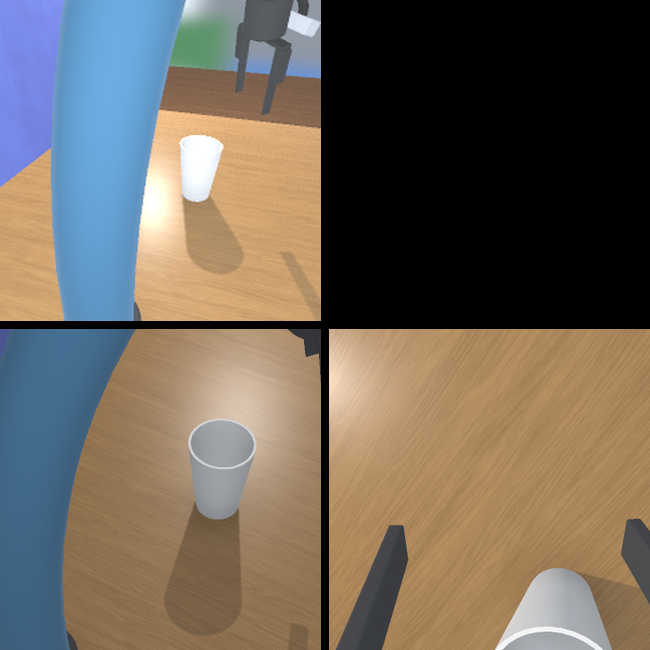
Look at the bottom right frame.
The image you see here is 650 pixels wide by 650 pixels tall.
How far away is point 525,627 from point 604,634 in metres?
0.055

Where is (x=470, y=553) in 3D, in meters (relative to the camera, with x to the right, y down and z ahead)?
(-0.017, 0.057, 0.327)

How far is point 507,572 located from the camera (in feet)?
1.059

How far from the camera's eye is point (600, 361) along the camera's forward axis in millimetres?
275

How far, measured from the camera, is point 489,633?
0.338 metres

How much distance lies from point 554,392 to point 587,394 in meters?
0.026

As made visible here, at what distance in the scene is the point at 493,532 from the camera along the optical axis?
12.55 inches

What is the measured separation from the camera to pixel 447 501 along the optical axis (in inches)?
12.73

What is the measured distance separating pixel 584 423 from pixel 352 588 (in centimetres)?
26.9

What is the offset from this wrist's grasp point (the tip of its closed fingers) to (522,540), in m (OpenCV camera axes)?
(0.019, 0.026, 0.186)

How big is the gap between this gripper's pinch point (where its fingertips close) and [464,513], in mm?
197

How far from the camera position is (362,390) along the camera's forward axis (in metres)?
0.322

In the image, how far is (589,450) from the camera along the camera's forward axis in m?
0.289

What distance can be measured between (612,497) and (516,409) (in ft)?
0.343

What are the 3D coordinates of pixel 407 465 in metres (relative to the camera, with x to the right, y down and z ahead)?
(-0.072, -0.022, 0.325)

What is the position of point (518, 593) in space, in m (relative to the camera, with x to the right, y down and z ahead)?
(0.026, 0.093, 0.324)

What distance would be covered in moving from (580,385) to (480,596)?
202 millimetres

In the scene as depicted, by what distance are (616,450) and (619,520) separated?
0.056m

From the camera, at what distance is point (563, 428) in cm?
29.0

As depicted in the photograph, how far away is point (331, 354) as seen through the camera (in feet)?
1.058
